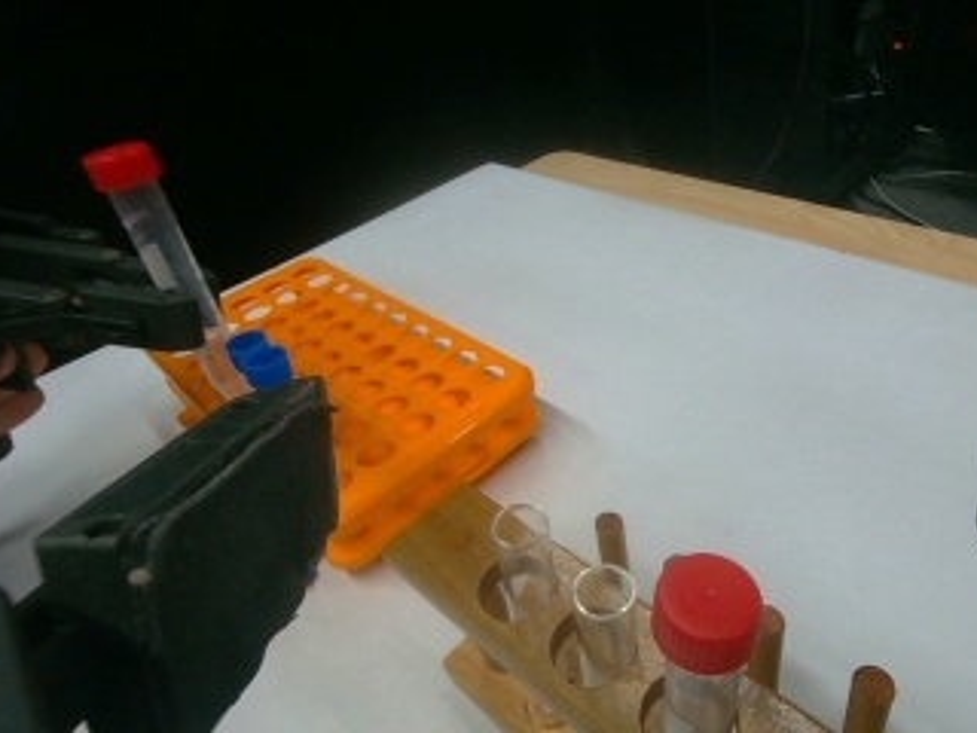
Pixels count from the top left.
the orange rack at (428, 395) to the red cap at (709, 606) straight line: 9.0 inches
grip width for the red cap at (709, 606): 0.8 inches
